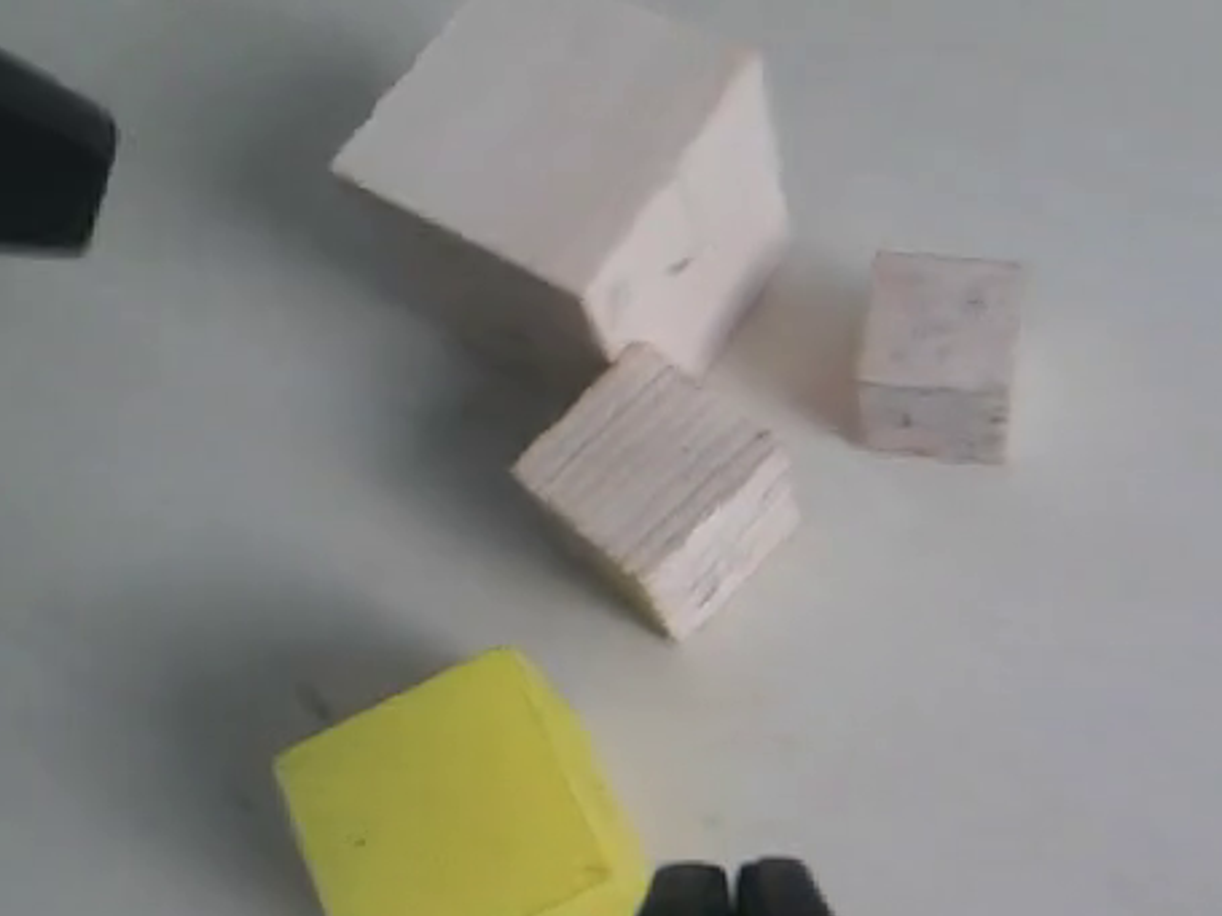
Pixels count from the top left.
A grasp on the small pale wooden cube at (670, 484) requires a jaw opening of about 0.064 meters.
